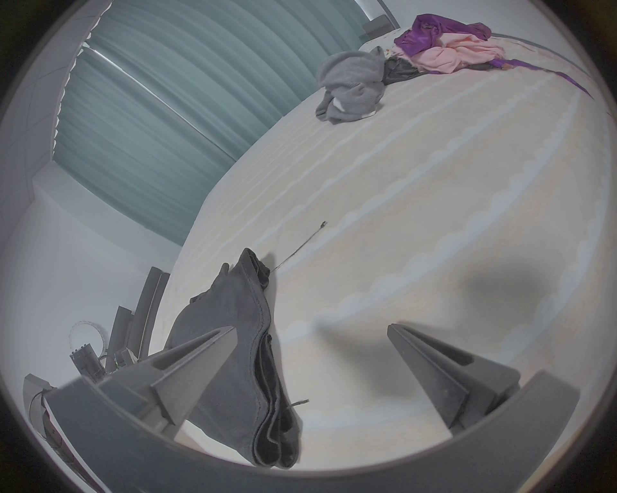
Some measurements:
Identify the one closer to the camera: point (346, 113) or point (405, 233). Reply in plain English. Of the two, point (346, 113) and point (405, 233), the one nearest the camera is point (405, 233).
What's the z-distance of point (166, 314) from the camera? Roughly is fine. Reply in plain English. Along the camera's viewing axis, point (166, 314) is 488 millimeters out.
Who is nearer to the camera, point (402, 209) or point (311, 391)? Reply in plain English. In the depth comparison of point (402, 209) and point (311, 391), the closer one is point (311, 391).
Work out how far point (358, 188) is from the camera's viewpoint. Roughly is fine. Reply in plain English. The estimated depth of point (358, 188) from the camera is 174 millimeters.
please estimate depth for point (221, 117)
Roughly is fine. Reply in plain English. From the viewpoint of this photo, point (221, 117) is 1076 millimeters away.
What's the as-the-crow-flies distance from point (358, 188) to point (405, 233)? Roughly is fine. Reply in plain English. The distance separating point (358, 188) and point (405, 233) is roughly 79 millimeters.
